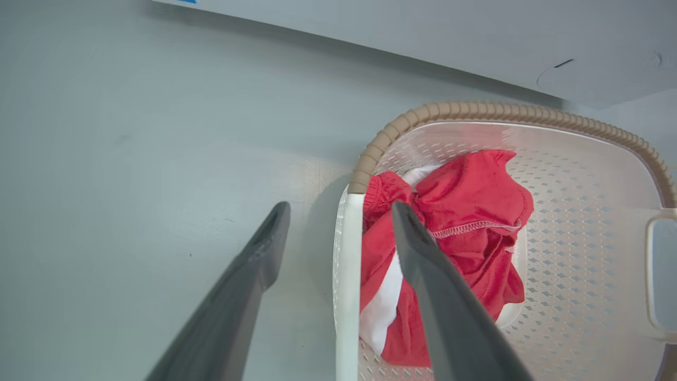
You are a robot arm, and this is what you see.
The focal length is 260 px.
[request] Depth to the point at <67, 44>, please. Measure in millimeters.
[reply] 202
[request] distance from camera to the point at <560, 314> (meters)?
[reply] 0.241
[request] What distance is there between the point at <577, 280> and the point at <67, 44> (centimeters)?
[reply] 49.8
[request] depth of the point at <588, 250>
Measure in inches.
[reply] 9.1
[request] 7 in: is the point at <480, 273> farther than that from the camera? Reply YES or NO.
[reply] YES
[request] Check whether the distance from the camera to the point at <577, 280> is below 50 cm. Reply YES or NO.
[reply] YES
